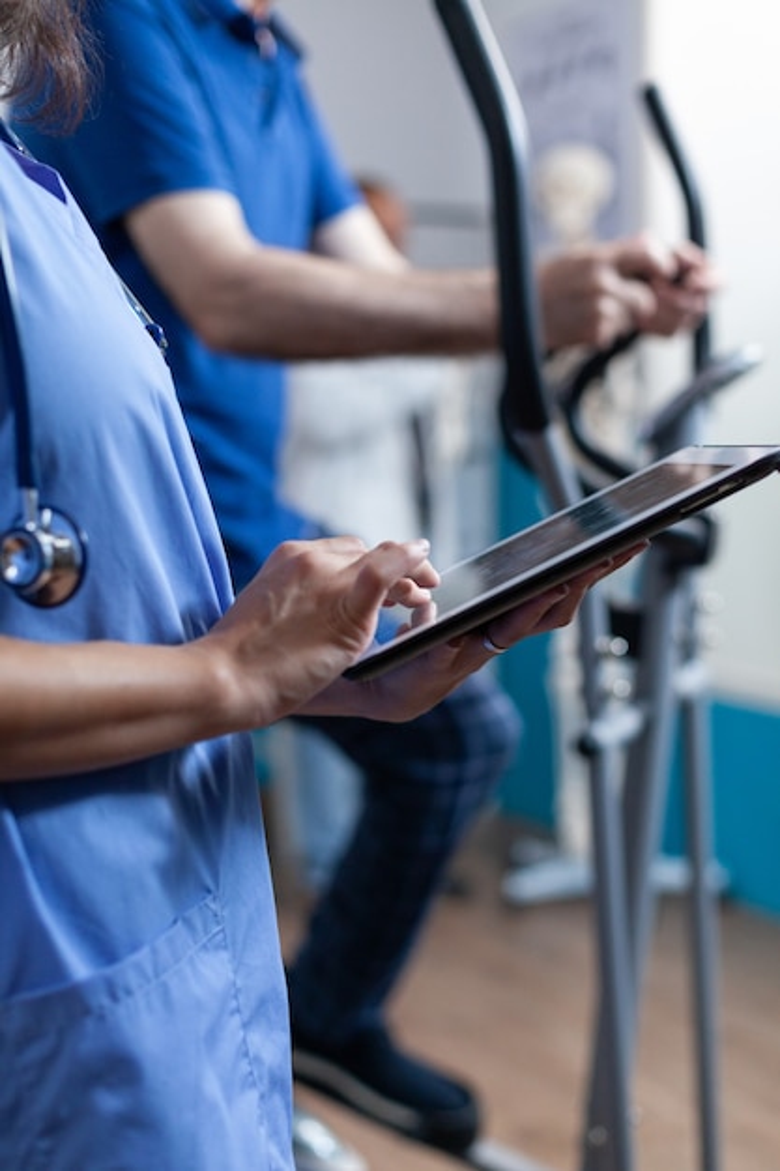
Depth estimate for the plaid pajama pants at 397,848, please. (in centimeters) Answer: 265.8 centimeters or so.
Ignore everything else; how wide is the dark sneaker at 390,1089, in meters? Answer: roughly 0.088 meters
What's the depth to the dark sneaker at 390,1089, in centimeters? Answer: Somewhere near 265.4 centimeters.
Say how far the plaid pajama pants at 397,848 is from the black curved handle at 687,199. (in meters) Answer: I get 0.841 meters.
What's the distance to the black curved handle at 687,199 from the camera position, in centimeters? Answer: About 259.7 centimeters from the camera.
